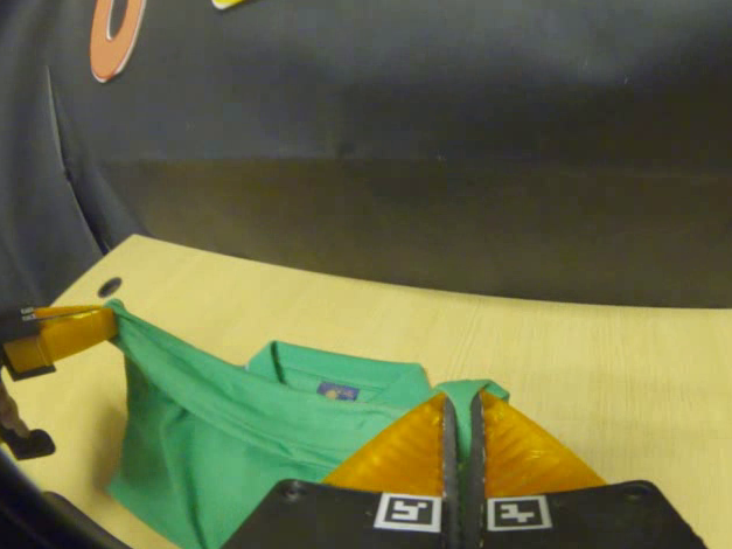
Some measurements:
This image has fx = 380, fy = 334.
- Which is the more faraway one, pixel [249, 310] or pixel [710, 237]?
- Pixel [249, 310]
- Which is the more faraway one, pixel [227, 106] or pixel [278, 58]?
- Pixel [227, 106]
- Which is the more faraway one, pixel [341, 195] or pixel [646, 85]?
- Pixel [341, 195]
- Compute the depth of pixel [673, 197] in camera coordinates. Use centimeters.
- 17.8 cm
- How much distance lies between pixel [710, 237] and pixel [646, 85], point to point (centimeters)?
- 14.6 cm
